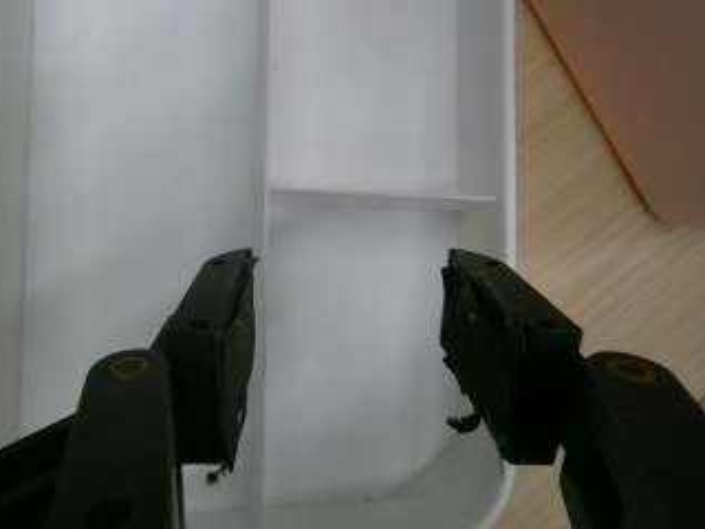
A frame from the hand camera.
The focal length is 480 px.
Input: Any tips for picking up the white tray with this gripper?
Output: Pinch it gently by an outer side wall and keep it level so it doesn't tip or flex.
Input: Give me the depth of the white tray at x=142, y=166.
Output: approximately 0.152 m
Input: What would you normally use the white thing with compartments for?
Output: It's normally used to keep small items sorted and separate.
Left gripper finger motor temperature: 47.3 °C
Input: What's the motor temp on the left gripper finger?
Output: The left gripper finger motor is at 47.3 °C.
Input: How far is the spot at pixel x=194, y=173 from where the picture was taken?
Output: approximately 0.157 m
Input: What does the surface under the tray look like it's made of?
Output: Light wood or wood-effect laminate
